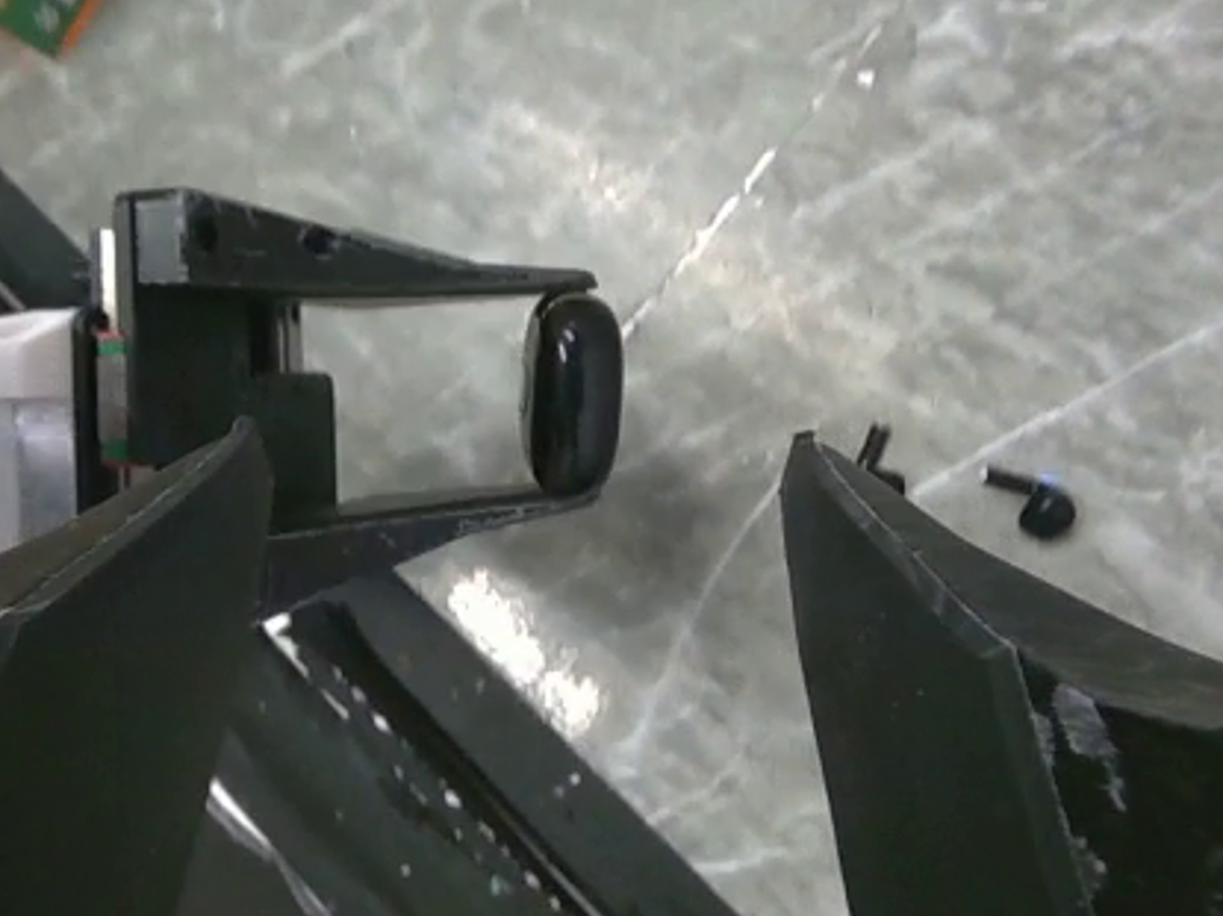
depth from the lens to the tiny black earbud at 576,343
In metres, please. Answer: 0.290 m, roughly.
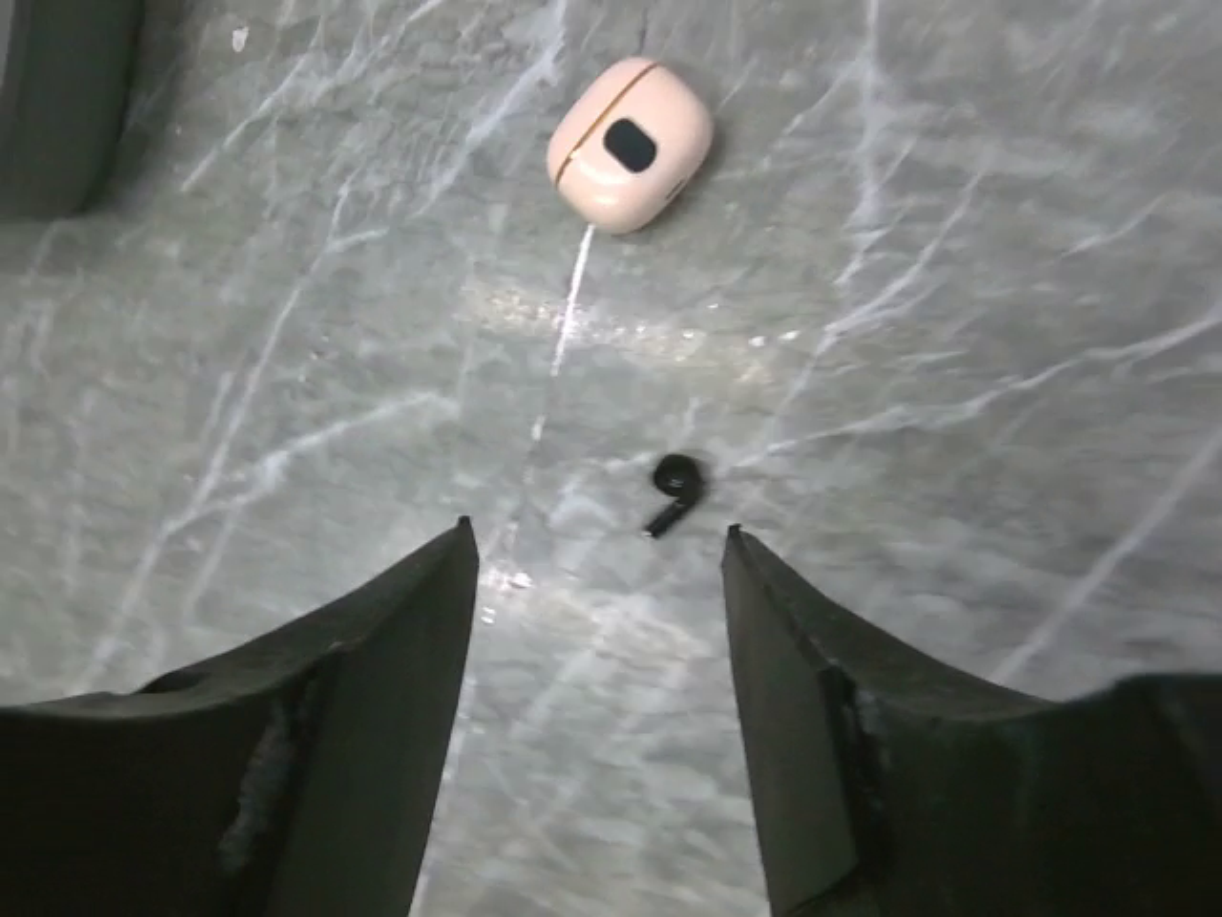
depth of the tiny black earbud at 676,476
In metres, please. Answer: 0.256 m, roughly.
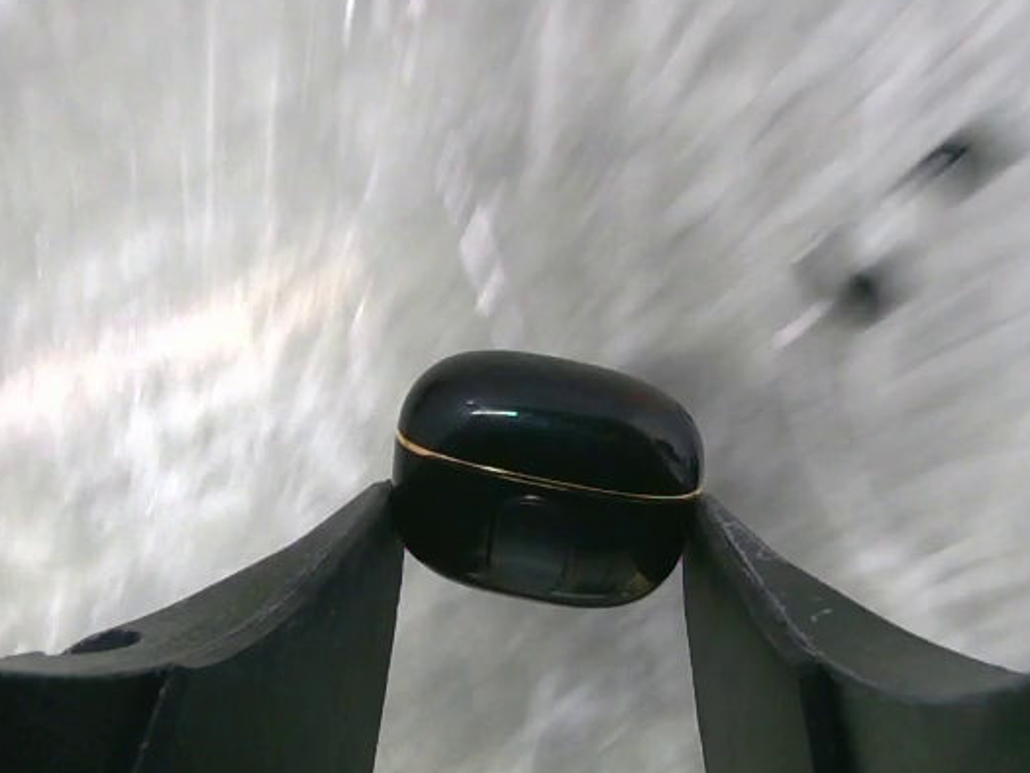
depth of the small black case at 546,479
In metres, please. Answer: 0.124 m, roughly.
